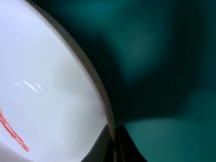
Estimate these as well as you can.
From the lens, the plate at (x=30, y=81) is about 11.4 cm away.
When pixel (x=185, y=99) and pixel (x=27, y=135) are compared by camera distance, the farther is pixel (x=27, y=135).
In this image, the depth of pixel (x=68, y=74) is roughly 10.0 cm.
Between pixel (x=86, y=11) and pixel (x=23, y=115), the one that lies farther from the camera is pixel (x=23, y=115).
